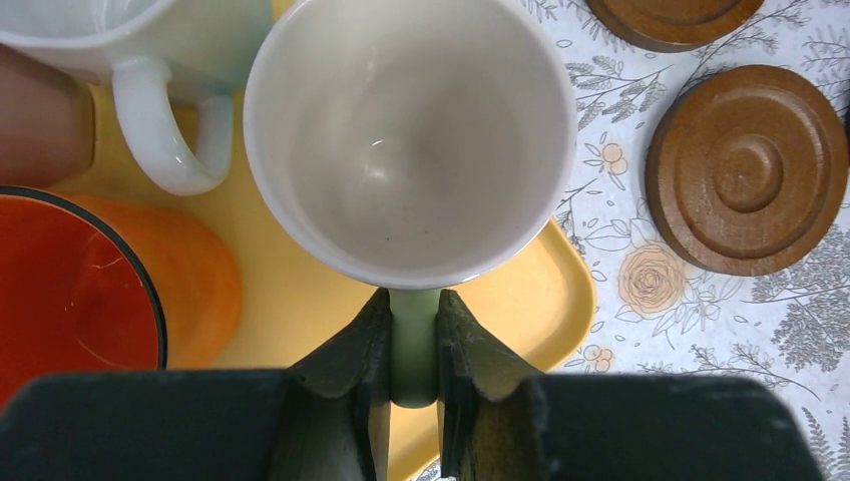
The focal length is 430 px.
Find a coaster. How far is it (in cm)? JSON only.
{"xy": [748, 147], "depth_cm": 22.6}
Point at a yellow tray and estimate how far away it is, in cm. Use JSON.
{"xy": [538, 290], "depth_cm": 22.4}
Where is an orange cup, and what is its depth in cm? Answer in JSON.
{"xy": [122, 291], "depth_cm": 20.1}
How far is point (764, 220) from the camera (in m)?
0.23
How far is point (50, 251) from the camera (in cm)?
17.7
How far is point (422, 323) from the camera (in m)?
0.12
